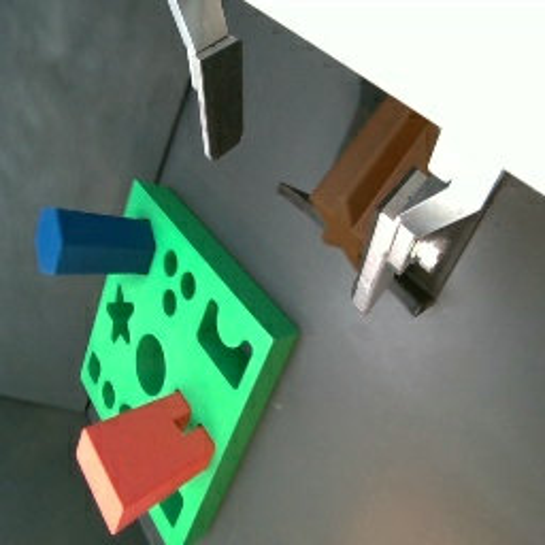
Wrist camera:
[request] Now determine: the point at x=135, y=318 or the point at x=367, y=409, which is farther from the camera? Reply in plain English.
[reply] That's the point at x=135, y=318.
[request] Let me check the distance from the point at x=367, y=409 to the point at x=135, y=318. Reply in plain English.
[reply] That's roughly 26.7 cm.
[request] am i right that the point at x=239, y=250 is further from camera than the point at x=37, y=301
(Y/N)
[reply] N
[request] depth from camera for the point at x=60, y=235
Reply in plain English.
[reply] I'd say 28.8 cm.
